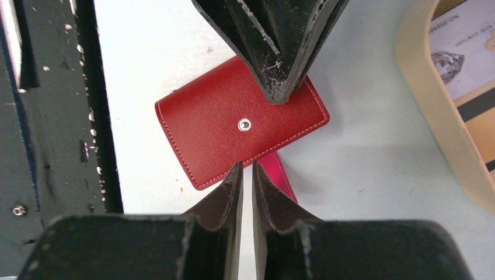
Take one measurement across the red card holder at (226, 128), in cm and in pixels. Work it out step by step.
True span ≈ 7.0 cm
Edges: (216, 67), (264, 156)
Span in pixels = √((264 − 216)² + (156 − 67)²) = 101 px
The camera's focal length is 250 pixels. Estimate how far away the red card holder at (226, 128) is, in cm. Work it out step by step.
Distance = focal length × true span ÷ span in pixels = 250 × 7.0 ÷ 101 = 17.3 cm
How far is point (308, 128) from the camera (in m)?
0.17
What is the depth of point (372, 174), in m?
0.21
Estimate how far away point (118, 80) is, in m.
0.20
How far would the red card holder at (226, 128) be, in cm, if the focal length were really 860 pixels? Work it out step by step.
Distance = focal length × true span ÷ span in pixels = 860 × 7.0 ÷ 101 = 59.6 cm
